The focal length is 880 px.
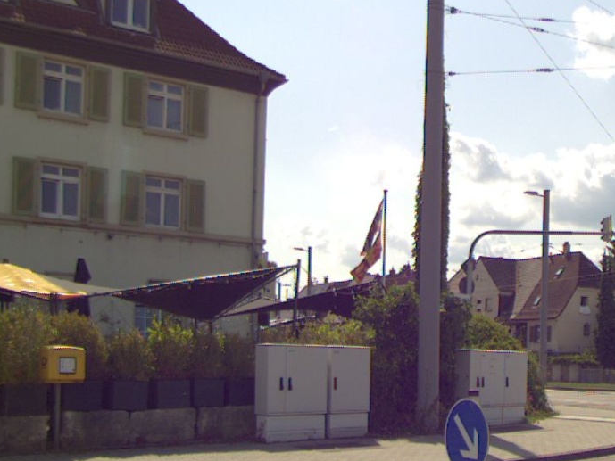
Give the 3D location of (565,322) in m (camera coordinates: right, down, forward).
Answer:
(22.34, 7.53, 73.78)

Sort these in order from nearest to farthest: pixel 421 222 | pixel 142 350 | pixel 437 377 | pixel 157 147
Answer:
pixel 142 350
pixel 421 222
pixel 437 377
pixel 157 147

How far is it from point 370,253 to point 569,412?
8.49m

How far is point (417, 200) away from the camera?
15.9 metres

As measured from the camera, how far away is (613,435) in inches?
541

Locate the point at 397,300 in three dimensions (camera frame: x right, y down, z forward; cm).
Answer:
(166, 122, 1609)

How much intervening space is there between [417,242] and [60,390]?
6526mm

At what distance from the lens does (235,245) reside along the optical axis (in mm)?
30399

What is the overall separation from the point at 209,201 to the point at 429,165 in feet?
50.0

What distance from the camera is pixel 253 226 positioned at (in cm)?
3073

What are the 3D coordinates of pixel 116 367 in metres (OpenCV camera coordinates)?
(-2.75, 1.94, 13.16)

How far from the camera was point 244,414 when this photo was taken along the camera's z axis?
557 inches

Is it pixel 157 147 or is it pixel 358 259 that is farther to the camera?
pixel 157 147

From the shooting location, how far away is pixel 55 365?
12.3m

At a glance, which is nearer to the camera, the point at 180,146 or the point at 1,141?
the point at 1,141

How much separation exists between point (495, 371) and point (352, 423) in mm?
3915

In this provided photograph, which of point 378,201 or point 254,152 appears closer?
point 378,201

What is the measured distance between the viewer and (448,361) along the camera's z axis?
56.3ft

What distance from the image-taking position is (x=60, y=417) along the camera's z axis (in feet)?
41.1

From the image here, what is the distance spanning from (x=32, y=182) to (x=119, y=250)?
10.1 ft

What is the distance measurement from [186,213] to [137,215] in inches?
60.7

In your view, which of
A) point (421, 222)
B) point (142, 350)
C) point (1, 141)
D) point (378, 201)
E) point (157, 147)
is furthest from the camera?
point (157, 147)

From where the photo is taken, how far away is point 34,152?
2796cm
